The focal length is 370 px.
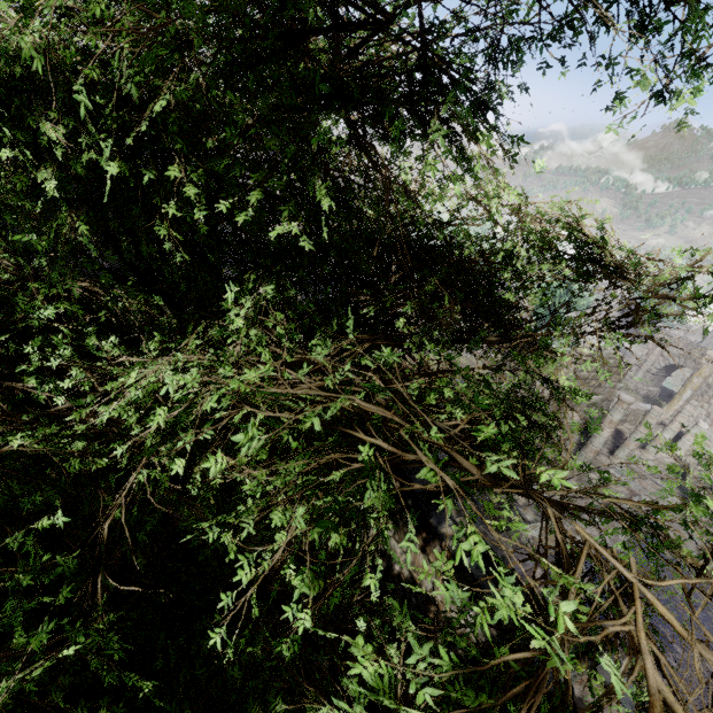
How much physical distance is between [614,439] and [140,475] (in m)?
24.8

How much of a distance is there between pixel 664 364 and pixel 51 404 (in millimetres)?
44846

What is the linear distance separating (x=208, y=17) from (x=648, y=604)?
3472 millimetres

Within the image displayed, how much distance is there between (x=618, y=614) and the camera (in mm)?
1243

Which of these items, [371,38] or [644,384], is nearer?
[371,38]

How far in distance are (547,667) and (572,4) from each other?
8.37 feet

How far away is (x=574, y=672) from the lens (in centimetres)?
380

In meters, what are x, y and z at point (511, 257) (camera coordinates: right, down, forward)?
(2.26, -1.43, 5.39)

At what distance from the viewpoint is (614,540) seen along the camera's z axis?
1291 cm

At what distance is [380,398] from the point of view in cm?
276

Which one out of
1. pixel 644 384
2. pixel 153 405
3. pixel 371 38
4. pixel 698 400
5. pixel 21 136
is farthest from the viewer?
pixel 644 384

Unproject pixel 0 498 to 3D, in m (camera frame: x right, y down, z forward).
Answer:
(-2.26, 0.91, 2.31)

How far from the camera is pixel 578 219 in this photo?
4218 mm

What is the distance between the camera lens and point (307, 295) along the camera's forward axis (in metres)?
4.11

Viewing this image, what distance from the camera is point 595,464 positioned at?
1753 cm

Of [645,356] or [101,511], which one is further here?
[645,356]

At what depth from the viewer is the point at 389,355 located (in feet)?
5.95

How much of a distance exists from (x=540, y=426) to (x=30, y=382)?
15.9ft

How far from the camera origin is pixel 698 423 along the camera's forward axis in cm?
2131

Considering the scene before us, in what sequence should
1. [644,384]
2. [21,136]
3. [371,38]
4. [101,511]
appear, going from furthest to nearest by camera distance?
[644,384] → [101,511] → [21,136] → [371,38]

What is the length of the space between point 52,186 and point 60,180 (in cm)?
14

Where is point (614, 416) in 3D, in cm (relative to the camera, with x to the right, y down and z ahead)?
(1077, 251, 1537)

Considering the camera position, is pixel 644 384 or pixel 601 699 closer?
pixel 601 699
